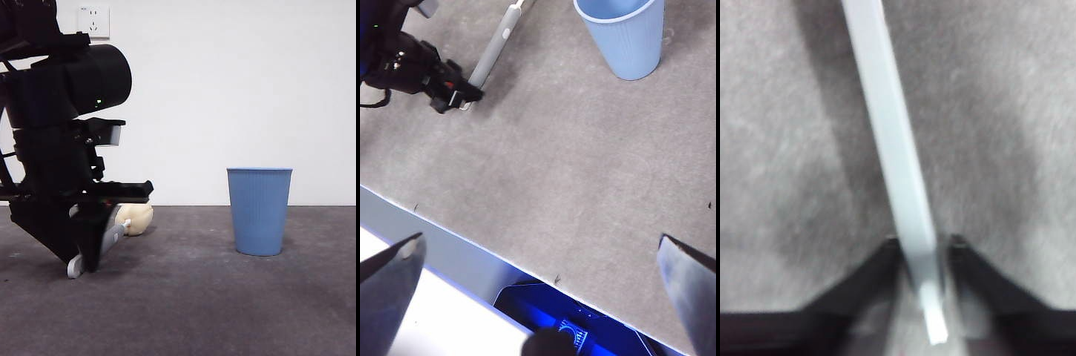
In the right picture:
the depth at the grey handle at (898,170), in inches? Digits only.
4.5
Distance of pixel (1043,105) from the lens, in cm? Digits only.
13.3
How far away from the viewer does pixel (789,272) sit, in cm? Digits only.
13.8
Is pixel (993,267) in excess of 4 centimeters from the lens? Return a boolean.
True
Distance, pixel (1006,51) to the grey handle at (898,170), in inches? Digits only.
2.7
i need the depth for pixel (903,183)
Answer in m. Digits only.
0.114
